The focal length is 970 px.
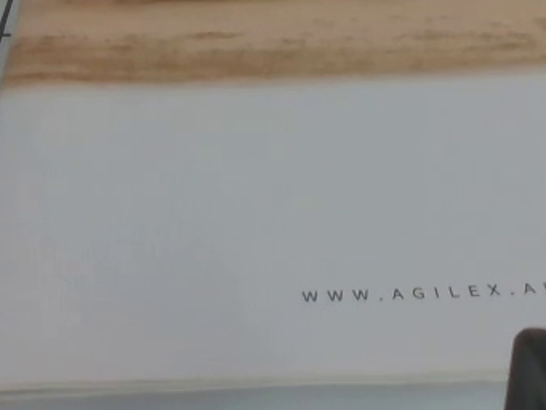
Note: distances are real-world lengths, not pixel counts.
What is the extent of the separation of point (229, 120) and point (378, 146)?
4.0 cm

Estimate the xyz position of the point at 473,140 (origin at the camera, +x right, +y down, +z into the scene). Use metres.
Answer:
(0.052, -0.017, 0.255)

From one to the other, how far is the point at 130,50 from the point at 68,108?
3.2cm

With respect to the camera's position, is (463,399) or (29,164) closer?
(463,399)

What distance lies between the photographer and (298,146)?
0.25 meters

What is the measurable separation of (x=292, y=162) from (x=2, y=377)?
0.09 m

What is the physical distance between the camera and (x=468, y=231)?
9.05 inches

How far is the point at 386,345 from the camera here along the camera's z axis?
8.08 inches

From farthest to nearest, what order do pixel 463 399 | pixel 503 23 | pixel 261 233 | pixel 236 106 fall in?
pixel 503 23 > pixel 236 106 > pixel 261 233 > pixel 463 399

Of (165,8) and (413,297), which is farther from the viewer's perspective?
(165,8)

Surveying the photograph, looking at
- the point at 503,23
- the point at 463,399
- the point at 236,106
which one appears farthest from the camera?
the point at 503,23

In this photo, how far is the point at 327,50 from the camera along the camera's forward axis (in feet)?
0.94

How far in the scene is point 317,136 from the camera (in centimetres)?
25.5

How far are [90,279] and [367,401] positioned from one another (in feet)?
0.22

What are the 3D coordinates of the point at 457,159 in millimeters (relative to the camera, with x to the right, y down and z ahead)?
(46, -12, 249)

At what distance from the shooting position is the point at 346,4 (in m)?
0.31

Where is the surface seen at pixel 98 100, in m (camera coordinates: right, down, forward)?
(-0.048, -0.029, 0.266)

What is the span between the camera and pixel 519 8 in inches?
11.94

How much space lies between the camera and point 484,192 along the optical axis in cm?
24.0

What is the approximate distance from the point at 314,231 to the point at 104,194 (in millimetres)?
53

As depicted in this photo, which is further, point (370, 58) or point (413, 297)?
point (370, 58)

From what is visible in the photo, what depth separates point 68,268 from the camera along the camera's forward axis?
21.9cm

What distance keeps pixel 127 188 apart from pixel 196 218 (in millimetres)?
21
